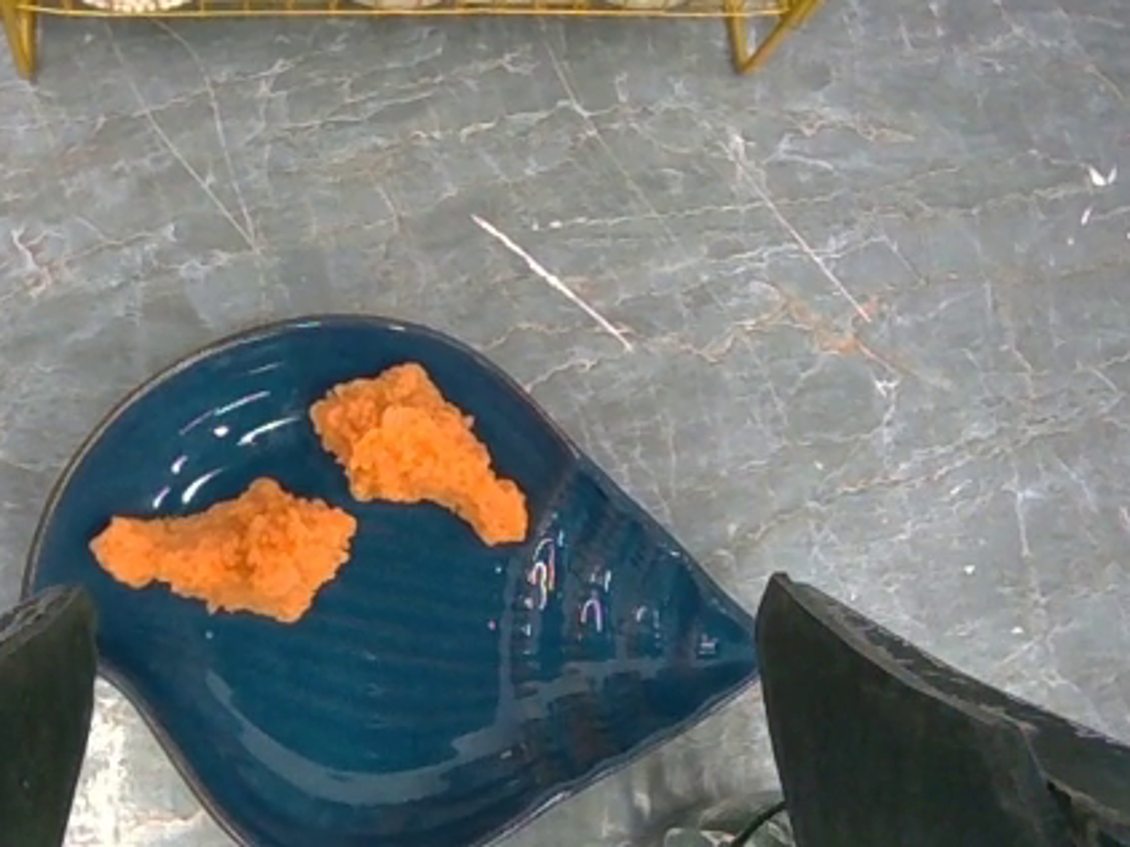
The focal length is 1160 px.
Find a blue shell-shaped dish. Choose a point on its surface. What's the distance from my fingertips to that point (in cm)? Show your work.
Where the fingertips would meet: pixel (426, 619), depth ~ 14.9 cm
Blue shell-shaped dish: pixel (389, 727), depth ~ 34.1 cm
Forward = object depth - fingertip depth = 34.1 - 14.9 = 19.2 cm
Right of the fingertips ~ -1.4 cm
Down from the fingertips ~ 5.7 cm
Distance = sqrt(forward**2 + right**2 + down**2) = sqrt(19.2**2 + (-1.4)**2 + 5.7**2) = 20.1 cm
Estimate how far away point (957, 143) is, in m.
0.43
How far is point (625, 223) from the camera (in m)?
0.40
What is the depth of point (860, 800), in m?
0.11
